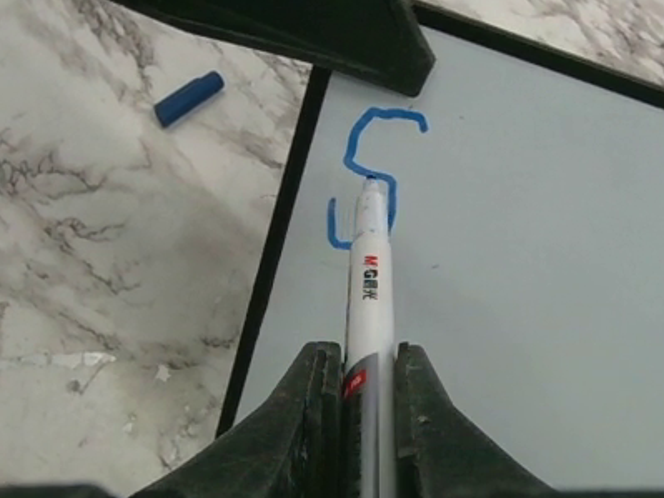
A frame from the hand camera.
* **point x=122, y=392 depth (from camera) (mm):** 331
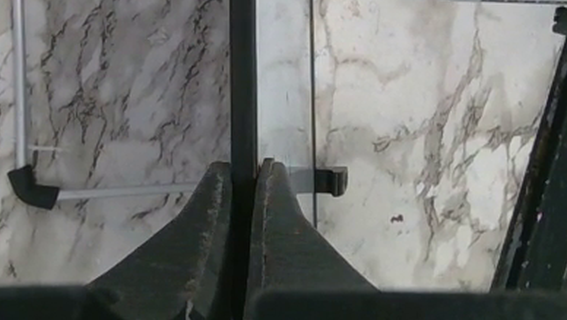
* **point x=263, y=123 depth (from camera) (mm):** 145
